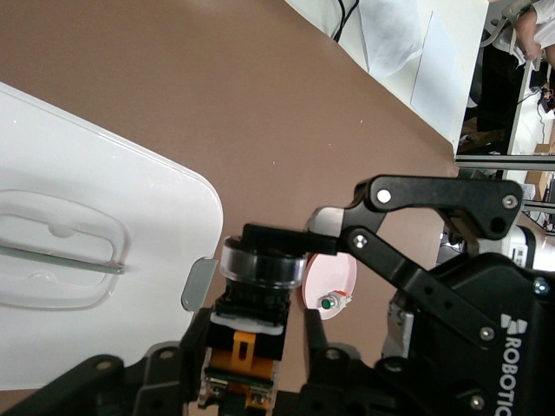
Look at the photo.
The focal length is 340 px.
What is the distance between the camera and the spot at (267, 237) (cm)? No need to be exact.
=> ~14 centimeters
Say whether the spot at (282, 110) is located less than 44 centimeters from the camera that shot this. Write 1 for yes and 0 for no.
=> 0
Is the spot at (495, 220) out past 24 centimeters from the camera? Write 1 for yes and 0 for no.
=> 0
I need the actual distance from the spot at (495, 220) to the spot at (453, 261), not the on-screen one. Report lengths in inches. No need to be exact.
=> ~1 inch
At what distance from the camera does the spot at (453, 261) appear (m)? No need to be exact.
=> ~0.15 meters
